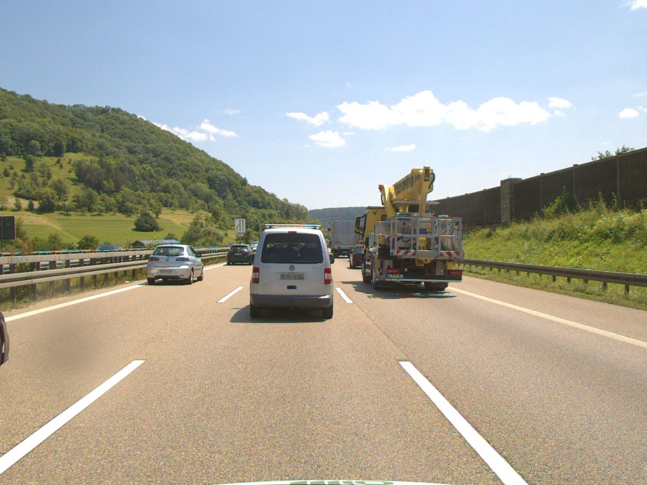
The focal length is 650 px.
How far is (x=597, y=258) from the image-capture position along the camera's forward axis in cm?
2743

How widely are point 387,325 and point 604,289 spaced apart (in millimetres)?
10266

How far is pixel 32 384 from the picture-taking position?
696cm

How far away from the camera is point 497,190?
2034 inches

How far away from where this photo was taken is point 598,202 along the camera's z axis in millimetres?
32275

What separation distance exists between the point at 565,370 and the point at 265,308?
22.4 ft

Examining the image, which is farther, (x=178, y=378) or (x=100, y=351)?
(x=100, y=351)

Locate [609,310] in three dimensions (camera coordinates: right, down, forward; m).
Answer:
(6.66, 1.51, 15.41)

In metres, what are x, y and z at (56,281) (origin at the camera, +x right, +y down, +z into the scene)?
(-8.80, 1.23, 21.33)

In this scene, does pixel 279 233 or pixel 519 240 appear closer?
pixel 279 233

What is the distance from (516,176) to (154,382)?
4464cm

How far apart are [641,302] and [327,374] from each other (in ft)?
38.9

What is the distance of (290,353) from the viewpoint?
9003mm

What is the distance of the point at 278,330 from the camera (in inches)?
450

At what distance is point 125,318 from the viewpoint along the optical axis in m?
13.1

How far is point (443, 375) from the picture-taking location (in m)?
7.66

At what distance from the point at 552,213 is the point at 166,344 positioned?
32.9 m

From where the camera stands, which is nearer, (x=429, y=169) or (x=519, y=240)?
(x=429, y=169)

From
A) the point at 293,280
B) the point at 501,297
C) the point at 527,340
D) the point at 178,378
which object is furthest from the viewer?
the point at 501,297

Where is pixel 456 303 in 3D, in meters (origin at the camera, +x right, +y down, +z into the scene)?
(3.39, 1.49, 16.79)

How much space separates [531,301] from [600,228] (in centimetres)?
1404

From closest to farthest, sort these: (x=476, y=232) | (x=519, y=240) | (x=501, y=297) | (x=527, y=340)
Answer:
(x=527, y=340)
(x=501, y=297)
(x=519, y=240)
(x=476, y=232)

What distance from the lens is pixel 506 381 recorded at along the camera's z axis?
24.3 ft
